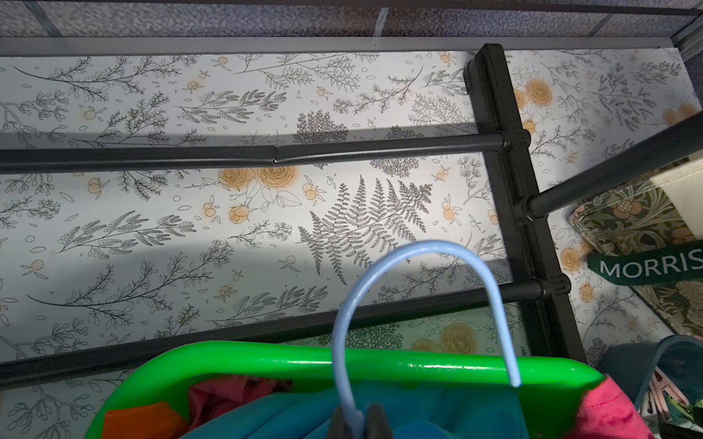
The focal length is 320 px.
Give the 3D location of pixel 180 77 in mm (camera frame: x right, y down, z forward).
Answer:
(-176, -136, 337)

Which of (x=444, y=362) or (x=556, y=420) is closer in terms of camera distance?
(x=444, y=362)

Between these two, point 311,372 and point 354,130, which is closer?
point 311,372

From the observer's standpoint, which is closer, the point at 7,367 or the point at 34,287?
the point at 7,367

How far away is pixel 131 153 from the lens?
10.95 inches

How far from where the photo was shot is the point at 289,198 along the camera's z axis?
32.5 centimetres

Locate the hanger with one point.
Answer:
(415, 247)

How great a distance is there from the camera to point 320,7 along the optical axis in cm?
38.0

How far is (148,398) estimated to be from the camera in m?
0.179

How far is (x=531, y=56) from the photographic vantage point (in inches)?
17.60

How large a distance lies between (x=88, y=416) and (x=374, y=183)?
0.314 metres

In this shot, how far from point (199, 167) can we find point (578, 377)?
1.155 ft

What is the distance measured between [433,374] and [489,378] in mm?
43

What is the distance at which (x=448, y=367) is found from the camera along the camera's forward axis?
21.2cm

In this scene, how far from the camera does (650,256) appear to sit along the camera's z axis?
33.7cm

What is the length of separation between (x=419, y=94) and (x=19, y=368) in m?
0.433

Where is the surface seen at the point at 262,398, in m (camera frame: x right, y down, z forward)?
(-0.061, 0.115, 0.210)

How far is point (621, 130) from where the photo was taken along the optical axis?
44.5 centimetres
